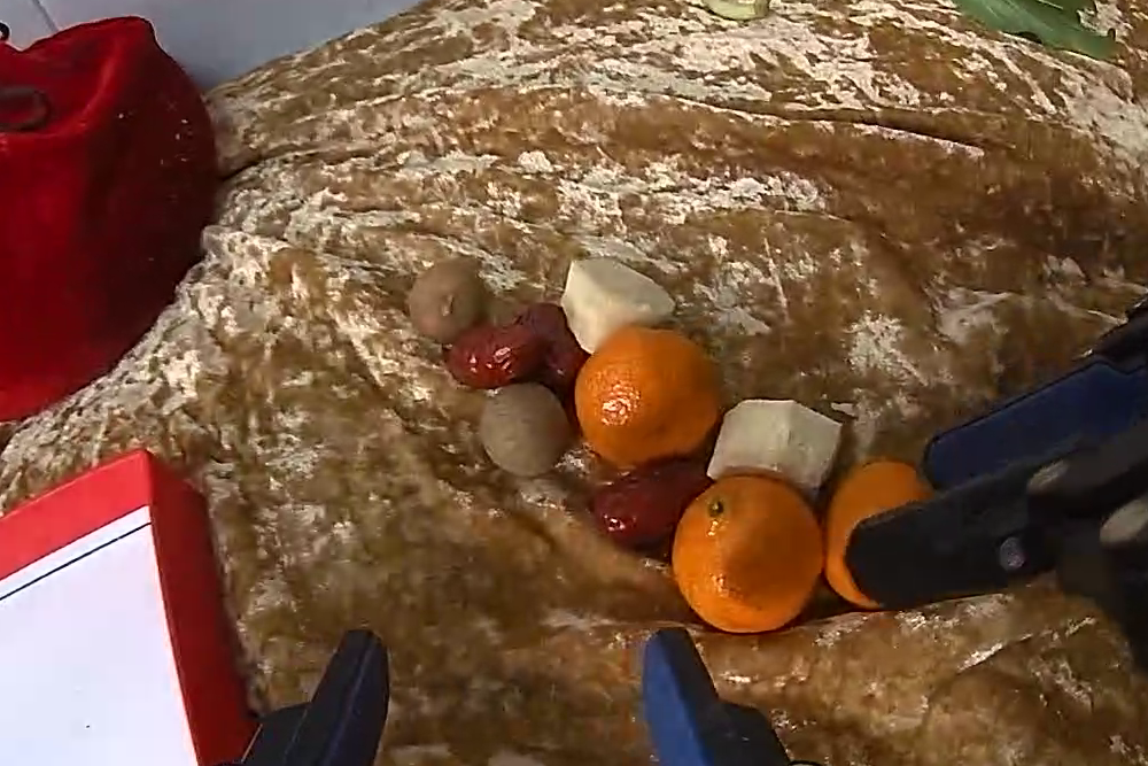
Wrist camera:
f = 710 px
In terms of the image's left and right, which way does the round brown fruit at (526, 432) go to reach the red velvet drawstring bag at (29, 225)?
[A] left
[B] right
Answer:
A
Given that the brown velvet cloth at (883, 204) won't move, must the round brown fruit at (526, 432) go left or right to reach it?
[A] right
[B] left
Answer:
A
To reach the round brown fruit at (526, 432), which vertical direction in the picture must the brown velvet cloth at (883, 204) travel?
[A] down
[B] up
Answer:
A
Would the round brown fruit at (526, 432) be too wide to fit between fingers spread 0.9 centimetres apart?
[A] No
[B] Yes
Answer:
B
